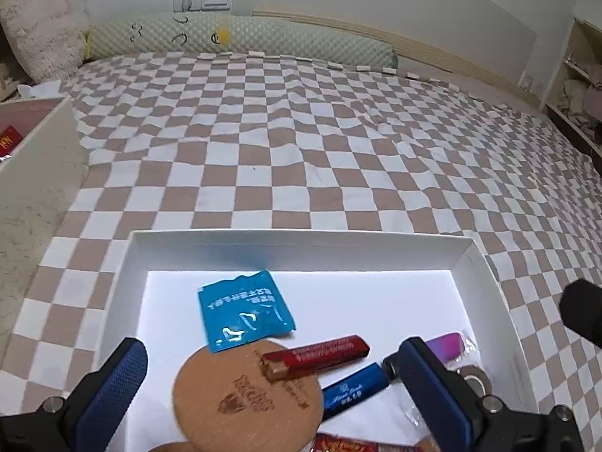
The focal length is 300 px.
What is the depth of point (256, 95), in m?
0.49
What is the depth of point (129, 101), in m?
0.45
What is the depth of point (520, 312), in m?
0.25
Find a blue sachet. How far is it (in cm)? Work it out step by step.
Location: (244, 309)
Opposite edges: (203, 320), (283, 299)
Span in pixels = √((283 - 203)² + (320 - 299)²) = 83 px
Real span ≈ 6.3 cm
Depth = focal length · real span / span in pixels = 300 · 6.3 / 83 = 22.8 cm
